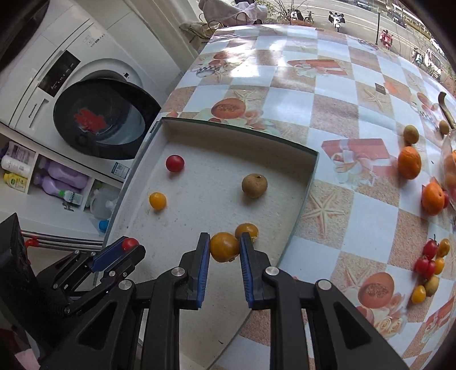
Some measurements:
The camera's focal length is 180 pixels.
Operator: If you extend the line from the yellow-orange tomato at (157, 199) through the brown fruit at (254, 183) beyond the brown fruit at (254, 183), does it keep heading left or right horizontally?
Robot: Right
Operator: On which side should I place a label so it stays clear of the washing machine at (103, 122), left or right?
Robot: Right
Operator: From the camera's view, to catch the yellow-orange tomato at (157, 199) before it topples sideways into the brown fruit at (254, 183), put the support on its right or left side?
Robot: Right
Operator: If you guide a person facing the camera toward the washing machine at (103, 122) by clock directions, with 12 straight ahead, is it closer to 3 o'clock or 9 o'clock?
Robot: 3 o'clock
